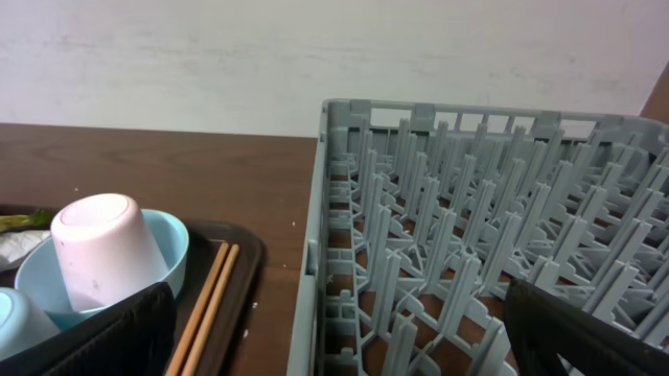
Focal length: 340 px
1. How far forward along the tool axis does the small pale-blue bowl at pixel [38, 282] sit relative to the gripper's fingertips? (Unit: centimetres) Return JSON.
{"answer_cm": 12.7}
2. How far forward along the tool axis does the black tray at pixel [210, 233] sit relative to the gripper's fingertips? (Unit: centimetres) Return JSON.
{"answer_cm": 24.0}
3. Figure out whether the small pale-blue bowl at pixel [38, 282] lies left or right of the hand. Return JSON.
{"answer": "left"}
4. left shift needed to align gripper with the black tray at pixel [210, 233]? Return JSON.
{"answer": true}
